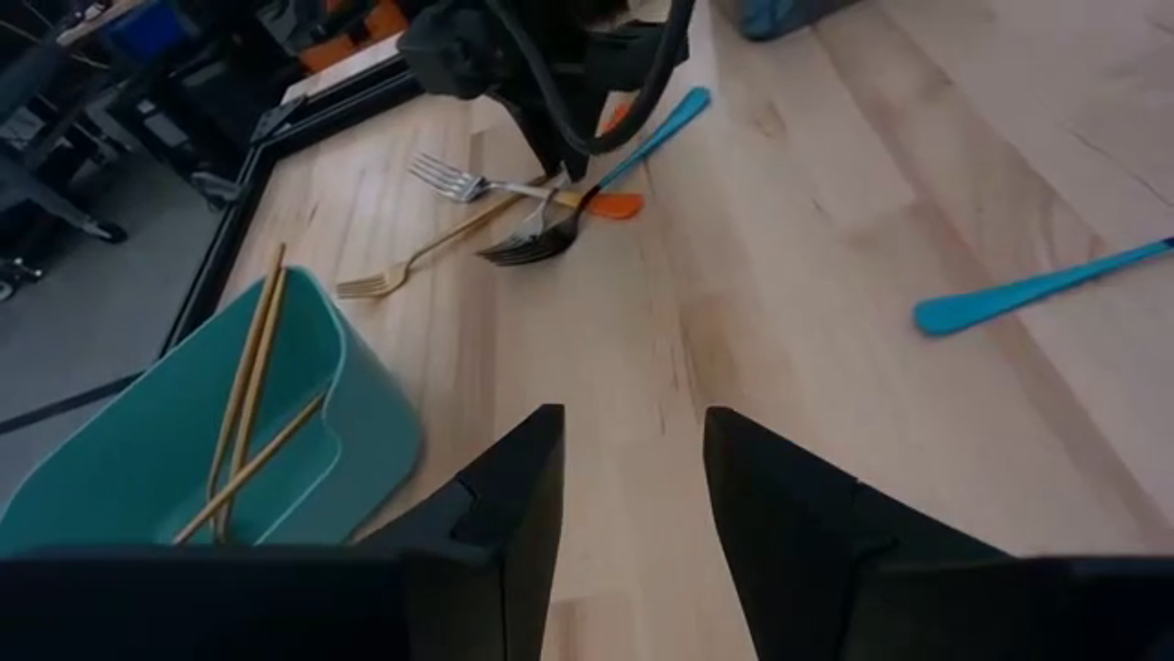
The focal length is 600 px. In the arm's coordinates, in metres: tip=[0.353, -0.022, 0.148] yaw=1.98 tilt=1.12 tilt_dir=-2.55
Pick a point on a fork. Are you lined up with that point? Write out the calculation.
Fork: at (459, 184)
Where the gripper would land if it went straight down: (775, 651)
Offset right in the image: about -0.169 m
Offset up in the image: about 0.348 m
Image right, in the arm's axes = (cos(yaw), sin(yaw)) = (cos(1.98), sin(1.98)) = (-0.398, 0.917)
Image up, in the arm's axes = (-sin(yaw), cos(yaw)) = (-0.917, -0.398)
Move = offset right * image right + offset up * image up = -0.169 * (-0.398, 0.917) + 0.348 * (-0.917, -0.398) = (-0.252, -0.293) m
Goal = tip + move = (0.353, -0.022) + (-0.252, -0.293) = (0.101, -0.315) m
Distance to move = sqrt((-0.252)^2 + (-0.293)^2) = 0.386 m
Lined up (within 0.02 m)? 0.386 >= 0.02, so no
